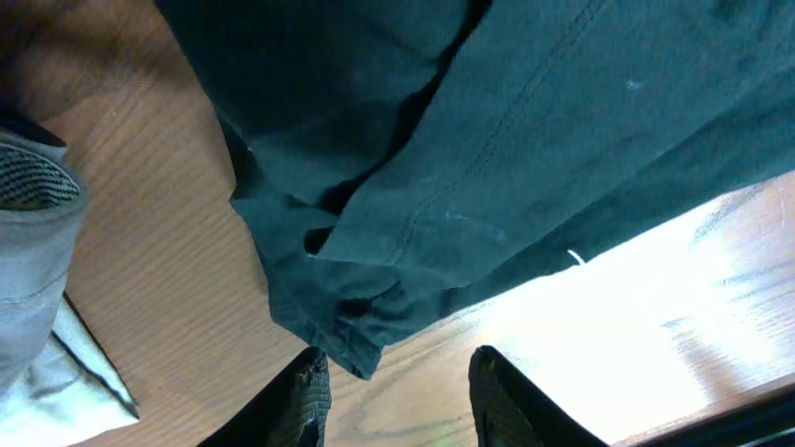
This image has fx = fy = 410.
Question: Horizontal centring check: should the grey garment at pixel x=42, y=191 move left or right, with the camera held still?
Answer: right

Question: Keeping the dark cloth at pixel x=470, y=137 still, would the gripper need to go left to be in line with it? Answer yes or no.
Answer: no

